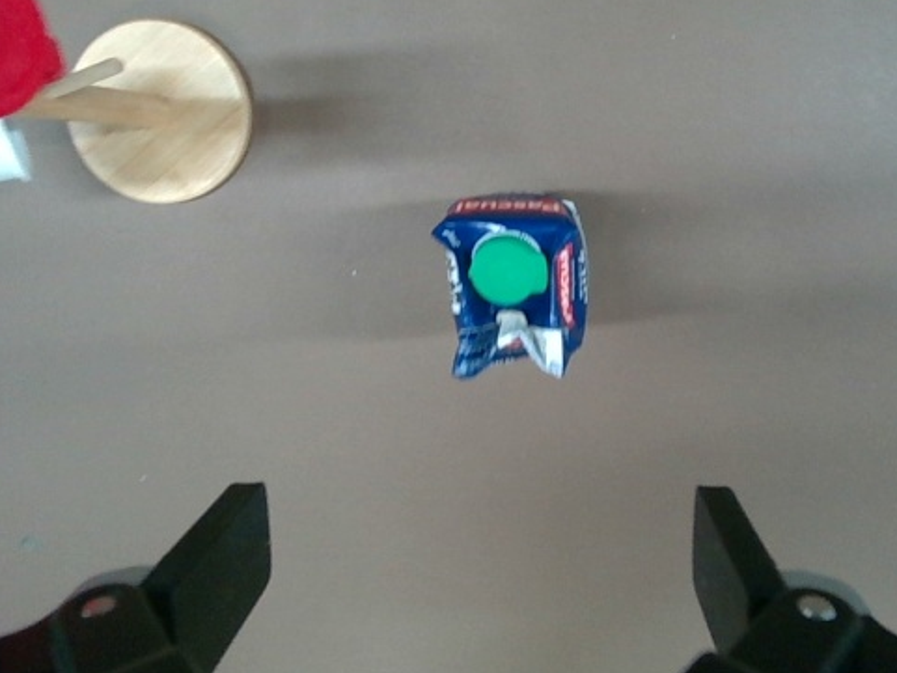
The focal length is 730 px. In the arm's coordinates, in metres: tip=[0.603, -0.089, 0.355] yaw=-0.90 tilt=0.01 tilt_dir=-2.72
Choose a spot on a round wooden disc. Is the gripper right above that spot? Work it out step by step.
Round wooden disc: pixel (170, 163)
Going straight down, the gripper lands at: (505, 352)
Gap right in the picture ≈ -0.236 m
Gap up in the picture ≈ 0.097 m
Picture right, in the arm's axes = (cos(yaw), sin(yaw)) = (cos(-0.90), sin(-0.90)) = (0.622, -0.783)
Picture up, in the arm's axes = (-sin(yaw), cos(yaw)) = (0.783, 0.622)
Move = gap right · picture right + gap up · picture up = -0.236 · (0.622, -0.783) + 0.097 · (0.783, 0.622) = (-0.071, 0.245) m
Goal = tip + move = (0.603, -0.089) + (-0.071, 0.245) = (0.532, 0.156) m
Length of the move = √((-0.071)² + 0.245²) = 0.255 m
Lined up (within 0.02 m)? 0.255 ≥ 0.02, so no
